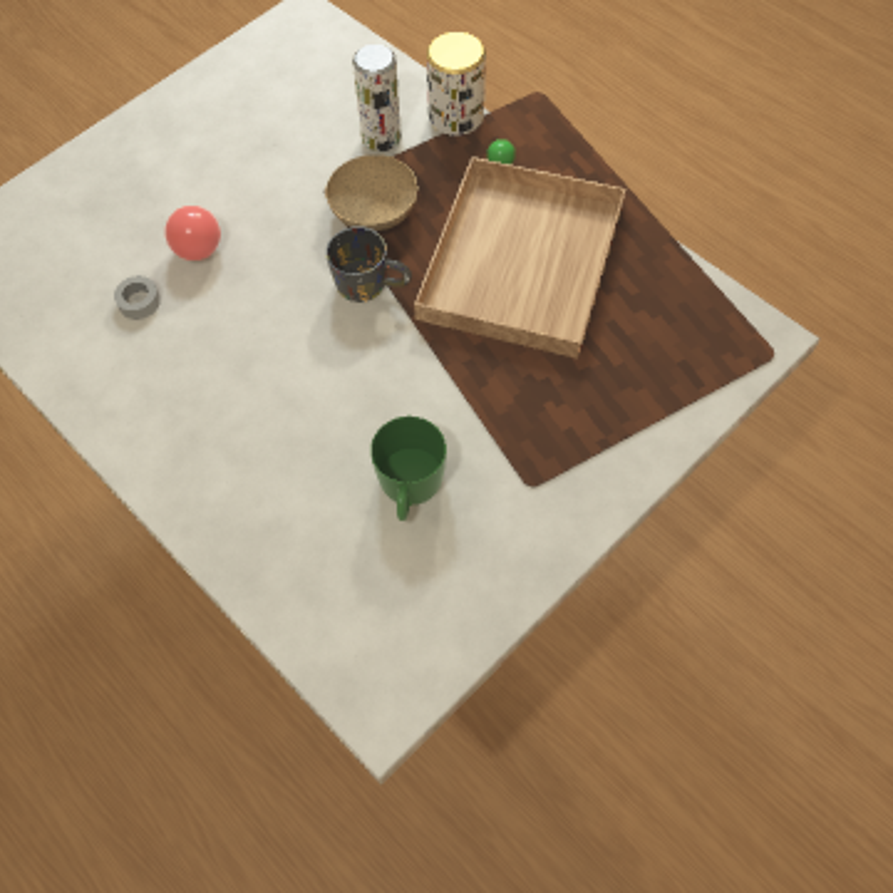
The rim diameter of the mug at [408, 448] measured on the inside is 7.6 centimeters.
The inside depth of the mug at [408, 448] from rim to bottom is 6.3 centimeters.
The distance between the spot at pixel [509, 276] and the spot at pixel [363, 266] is 17.9 centimeters.
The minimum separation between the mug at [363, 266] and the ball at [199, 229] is 14.6 centimeters.
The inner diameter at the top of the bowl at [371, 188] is 11.1 centimeters.
